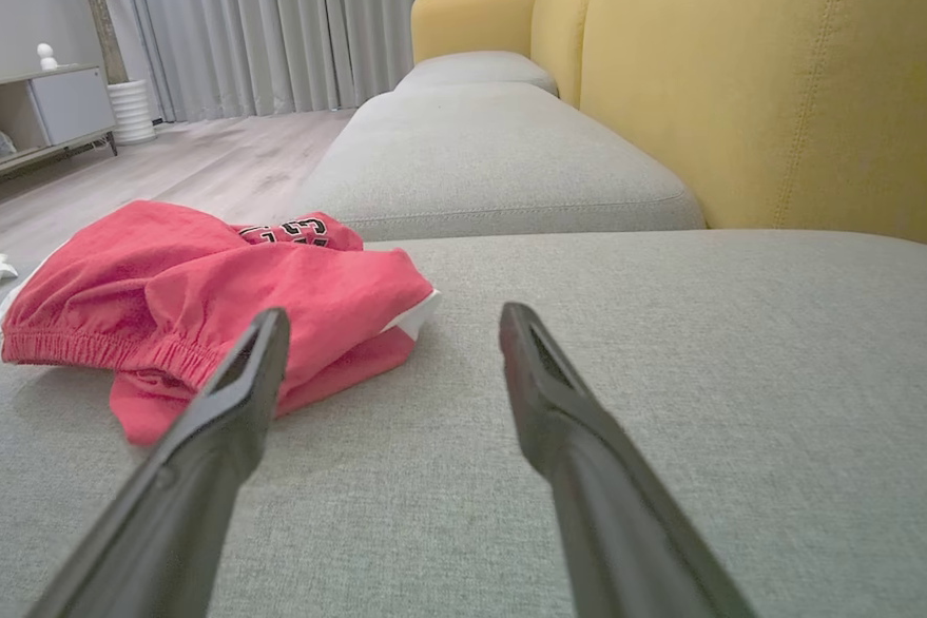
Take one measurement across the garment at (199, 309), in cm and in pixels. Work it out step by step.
Actual span ~ 22.9 cm
Endpoints: (3, 354), (410, 261)
Span in pixels = sqrt((410 - 3)**2 + (354 - 261)**2) = 417 px
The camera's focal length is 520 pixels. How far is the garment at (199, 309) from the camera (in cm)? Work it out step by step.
Depth = focal length * actual span / span in pixels = 520 * 22.9 / 417 = 28.6 cm
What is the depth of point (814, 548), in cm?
18.1
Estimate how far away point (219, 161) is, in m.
2.585
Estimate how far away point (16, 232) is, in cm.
187.2
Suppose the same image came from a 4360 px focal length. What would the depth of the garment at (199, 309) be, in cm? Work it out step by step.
Depth = focal length * actual span / span in pixels = 4360 * 22.9 / 417 = 239.4 cm
